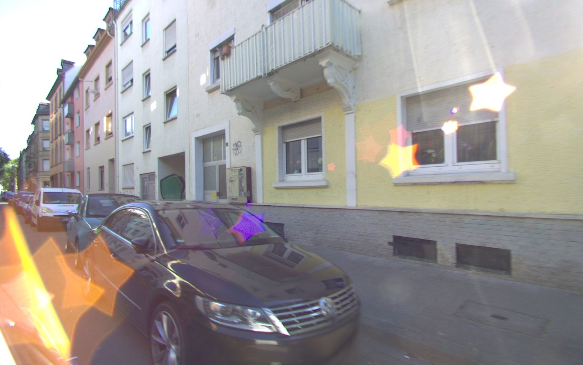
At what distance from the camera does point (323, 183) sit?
683cm

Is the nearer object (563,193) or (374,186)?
(563,193)

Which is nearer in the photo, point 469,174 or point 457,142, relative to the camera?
point 469,174

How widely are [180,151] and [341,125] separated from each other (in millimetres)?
8012

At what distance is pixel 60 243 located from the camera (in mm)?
9148

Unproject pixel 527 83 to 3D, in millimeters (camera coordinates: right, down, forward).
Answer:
(3391, -1337, 4262)

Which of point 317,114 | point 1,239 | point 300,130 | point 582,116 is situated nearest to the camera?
point 582,116

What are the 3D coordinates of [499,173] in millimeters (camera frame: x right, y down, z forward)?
(3135, -110, 4460)

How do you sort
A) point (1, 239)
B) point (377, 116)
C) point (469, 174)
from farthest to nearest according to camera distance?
point (1, 239), point (377, 116), point (469, 174)

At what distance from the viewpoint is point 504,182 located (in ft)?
14.7

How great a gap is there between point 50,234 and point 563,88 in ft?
48.4

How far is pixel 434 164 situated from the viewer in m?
5.38

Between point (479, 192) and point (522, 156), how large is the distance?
75cm

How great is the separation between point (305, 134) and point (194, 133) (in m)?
5.49

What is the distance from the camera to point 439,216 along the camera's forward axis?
4964 millimetres

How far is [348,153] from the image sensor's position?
6.42 meters

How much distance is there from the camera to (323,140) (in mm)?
7879

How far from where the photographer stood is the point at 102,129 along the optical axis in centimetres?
2148

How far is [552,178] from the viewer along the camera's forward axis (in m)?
4.10

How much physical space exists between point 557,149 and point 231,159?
7708 millimetres

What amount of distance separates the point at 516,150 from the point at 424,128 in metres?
1.45

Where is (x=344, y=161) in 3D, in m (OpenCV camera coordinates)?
(1.25, -0.41, 6.52)

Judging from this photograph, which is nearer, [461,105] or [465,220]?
[465,220]
